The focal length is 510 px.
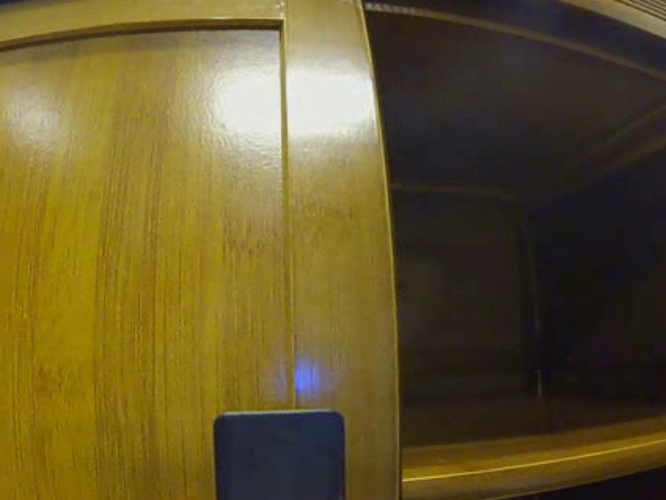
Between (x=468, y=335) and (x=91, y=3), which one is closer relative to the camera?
(x=91, y=3)

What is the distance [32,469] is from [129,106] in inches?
5.78

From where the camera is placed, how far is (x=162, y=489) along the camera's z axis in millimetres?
132

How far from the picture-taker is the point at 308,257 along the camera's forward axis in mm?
160

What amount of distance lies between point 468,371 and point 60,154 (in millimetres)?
486

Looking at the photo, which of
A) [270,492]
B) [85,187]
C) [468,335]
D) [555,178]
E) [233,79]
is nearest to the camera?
[270,492]

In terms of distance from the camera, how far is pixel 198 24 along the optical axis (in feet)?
0.592

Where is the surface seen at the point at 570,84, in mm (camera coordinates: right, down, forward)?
(147, -122, 274)

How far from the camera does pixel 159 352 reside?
14.4 cm

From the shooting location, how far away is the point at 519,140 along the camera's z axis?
386mm

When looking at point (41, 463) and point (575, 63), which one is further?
point (575, 63)

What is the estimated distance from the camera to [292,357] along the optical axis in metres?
0.150

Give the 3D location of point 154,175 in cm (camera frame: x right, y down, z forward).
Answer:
(-5.9, -3.0, 16.1)

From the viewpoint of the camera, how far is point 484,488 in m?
0.165

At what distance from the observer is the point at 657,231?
36.4cm

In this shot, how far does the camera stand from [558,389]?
1.621 feet

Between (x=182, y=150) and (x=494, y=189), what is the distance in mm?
442

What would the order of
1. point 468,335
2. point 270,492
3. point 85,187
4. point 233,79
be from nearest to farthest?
1. point 270,492
2. point 85,187
3. point 233,79
4. point 468,335

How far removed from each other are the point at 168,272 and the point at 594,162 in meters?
0.402

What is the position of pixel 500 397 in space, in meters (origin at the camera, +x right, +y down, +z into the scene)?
(0.192, 0.178, 0.520)

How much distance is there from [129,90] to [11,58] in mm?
60

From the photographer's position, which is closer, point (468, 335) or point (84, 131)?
point (84, 131)

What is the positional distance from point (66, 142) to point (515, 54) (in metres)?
0.227
